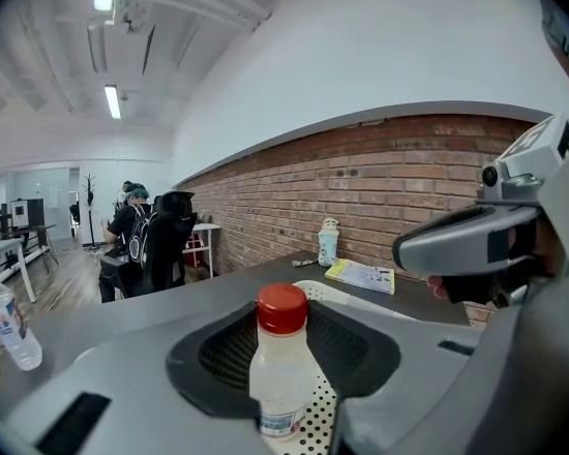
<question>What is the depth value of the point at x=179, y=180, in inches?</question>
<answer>107.1 in</answer>
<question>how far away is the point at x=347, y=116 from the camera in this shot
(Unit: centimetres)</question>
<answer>56.7 cm</answer>
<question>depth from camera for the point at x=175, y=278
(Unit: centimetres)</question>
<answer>103.2 cm</answer>
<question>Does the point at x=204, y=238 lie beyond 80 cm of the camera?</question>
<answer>yes</answer>
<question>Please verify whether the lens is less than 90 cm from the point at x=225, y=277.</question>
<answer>yes</answer>
